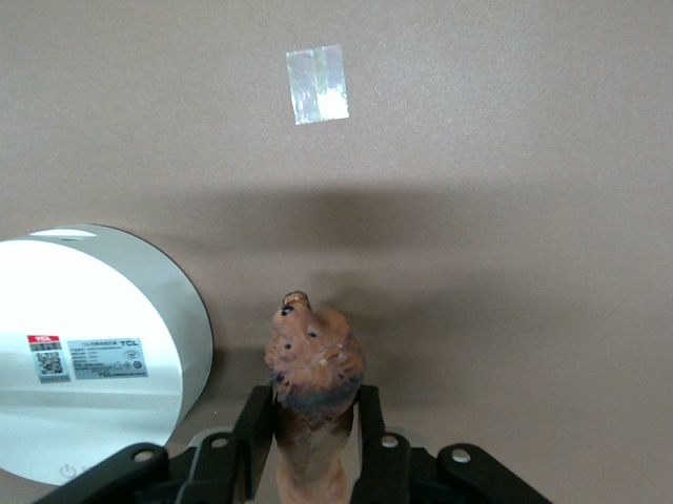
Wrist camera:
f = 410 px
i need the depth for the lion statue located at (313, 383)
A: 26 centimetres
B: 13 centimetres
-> B
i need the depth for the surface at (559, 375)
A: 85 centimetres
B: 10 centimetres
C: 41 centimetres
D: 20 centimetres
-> D
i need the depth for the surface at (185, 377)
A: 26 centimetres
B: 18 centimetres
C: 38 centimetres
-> B
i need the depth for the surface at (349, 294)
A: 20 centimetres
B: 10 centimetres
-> A
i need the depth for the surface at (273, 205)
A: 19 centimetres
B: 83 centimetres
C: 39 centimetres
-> A
